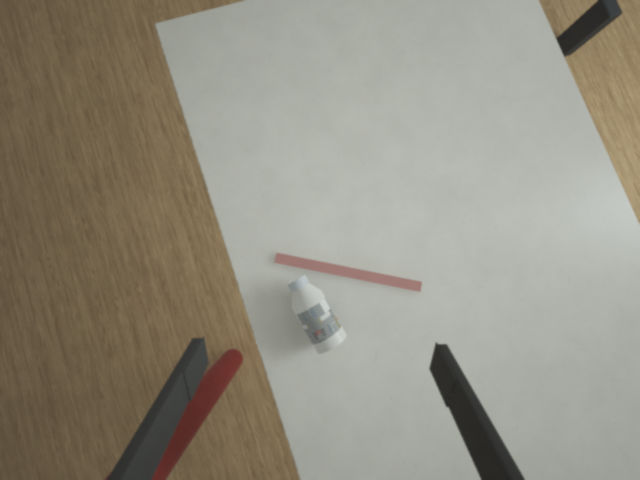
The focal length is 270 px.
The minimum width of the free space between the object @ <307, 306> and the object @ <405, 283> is 0.6 inches.
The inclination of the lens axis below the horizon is 83°.
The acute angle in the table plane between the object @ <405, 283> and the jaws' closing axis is 10°.
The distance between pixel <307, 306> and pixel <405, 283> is 6.4 inches.
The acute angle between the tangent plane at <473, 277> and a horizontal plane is 0°.
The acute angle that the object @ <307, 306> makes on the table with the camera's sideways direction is 60°.
